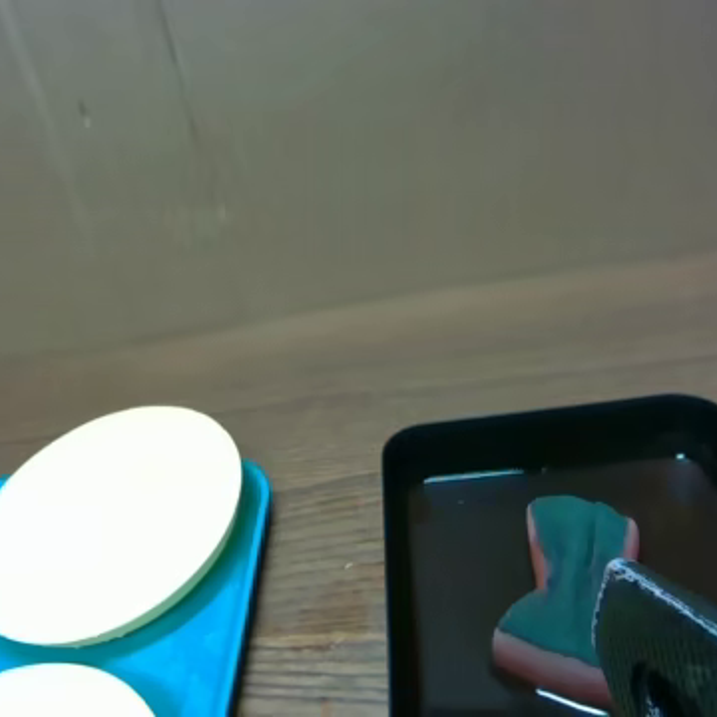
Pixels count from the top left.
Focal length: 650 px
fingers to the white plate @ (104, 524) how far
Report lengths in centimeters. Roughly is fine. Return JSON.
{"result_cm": 37}

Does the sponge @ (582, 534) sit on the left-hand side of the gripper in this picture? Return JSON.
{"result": false}

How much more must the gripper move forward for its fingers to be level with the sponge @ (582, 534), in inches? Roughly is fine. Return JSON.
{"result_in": 7}

